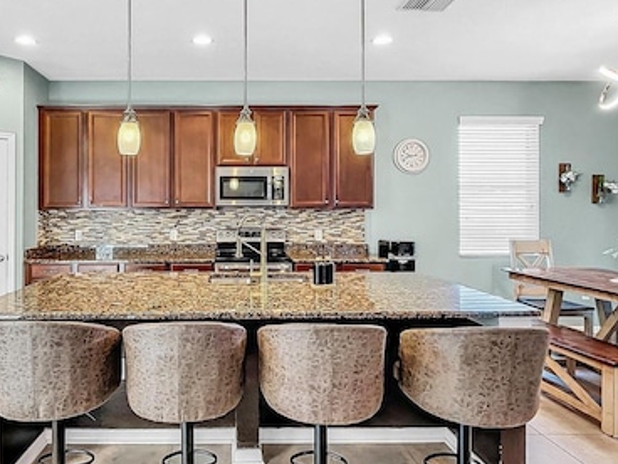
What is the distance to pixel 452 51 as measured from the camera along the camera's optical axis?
4.52 metres

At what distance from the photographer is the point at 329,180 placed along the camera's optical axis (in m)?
5.19

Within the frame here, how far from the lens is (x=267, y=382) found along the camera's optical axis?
2.06 m

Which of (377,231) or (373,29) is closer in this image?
(373,29)

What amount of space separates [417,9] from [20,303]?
3102 millimetres

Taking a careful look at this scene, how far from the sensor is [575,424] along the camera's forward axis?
11.3ft

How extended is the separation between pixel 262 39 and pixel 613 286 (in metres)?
3.07

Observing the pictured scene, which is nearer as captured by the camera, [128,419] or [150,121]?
[128,419]

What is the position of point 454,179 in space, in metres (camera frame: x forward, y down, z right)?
(5.67, -0.59, 1.53)

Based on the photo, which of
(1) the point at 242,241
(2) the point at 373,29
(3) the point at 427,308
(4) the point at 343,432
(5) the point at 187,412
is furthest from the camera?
(1) the point at 242,241

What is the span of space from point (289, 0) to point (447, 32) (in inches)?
57.3

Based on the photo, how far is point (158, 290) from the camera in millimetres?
2619

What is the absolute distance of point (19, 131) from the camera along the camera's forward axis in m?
4.24

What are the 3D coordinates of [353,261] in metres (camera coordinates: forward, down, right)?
(4.99, 0.28, 0.40)

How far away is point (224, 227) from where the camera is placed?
5.30 m

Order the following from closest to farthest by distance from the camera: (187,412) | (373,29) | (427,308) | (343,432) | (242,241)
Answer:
(187,412), (427,308), (343,432), (373,29), (242,241)

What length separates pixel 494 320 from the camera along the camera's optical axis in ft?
8.07

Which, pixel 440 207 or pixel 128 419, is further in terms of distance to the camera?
pixel 440 207

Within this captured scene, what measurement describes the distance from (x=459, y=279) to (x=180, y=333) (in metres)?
4.40

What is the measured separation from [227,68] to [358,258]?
235 centimetres

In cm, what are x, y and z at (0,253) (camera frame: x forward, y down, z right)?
(417, 20, -279)

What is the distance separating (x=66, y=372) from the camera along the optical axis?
1865mm

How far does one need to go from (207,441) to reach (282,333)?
49.3 inches
